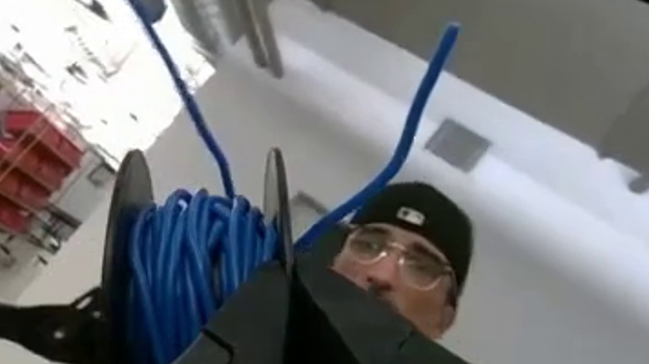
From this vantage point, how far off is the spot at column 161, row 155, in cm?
~368.1 cm
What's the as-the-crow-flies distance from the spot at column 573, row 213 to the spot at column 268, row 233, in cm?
~359.0 cm
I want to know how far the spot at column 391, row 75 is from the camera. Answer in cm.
~377.2 cm
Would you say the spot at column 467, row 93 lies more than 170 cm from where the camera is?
Yes
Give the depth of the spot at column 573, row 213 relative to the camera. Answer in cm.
~344.9 cm
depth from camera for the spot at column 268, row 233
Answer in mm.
~121 mm
